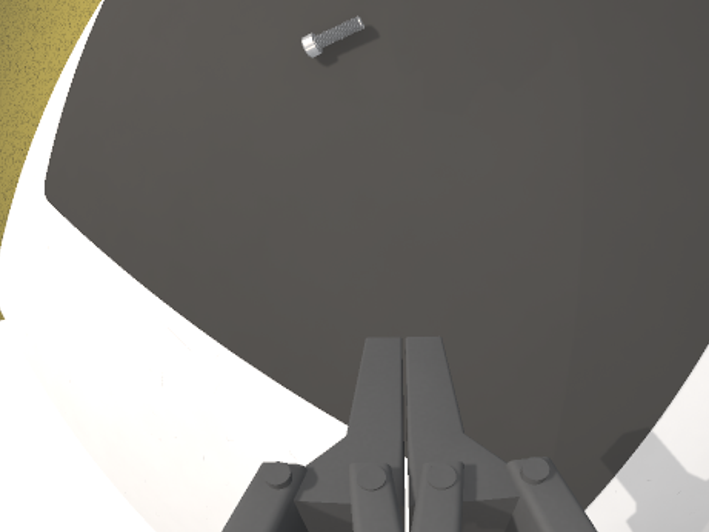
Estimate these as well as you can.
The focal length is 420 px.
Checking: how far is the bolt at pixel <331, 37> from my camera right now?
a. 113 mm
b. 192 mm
b.
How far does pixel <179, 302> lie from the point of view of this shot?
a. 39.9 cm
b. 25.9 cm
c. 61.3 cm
b.
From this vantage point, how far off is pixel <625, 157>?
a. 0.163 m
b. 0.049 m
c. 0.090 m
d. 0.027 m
a.
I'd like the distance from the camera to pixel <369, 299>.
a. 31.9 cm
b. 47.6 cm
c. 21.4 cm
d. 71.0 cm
c.
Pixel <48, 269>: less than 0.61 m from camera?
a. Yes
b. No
a.
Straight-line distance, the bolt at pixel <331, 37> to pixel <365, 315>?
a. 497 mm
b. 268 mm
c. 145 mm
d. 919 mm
c.
